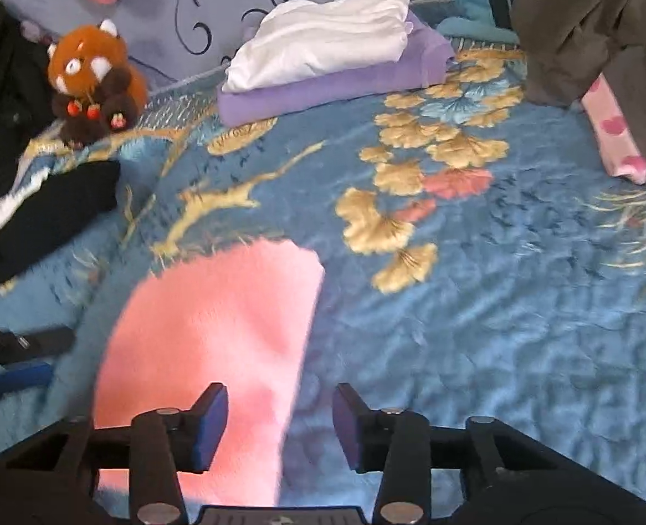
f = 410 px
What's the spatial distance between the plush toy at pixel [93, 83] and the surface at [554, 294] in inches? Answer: 28.9 inches.
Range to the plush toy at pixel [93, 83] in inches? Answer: 23.3 inches.
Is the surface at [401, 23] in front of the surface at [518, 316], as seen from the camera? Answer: Nope.
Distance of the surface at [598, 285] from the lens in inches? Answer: 8.2 inches.
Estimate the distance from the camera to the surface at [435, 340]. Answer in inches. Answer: 8.9 inches.
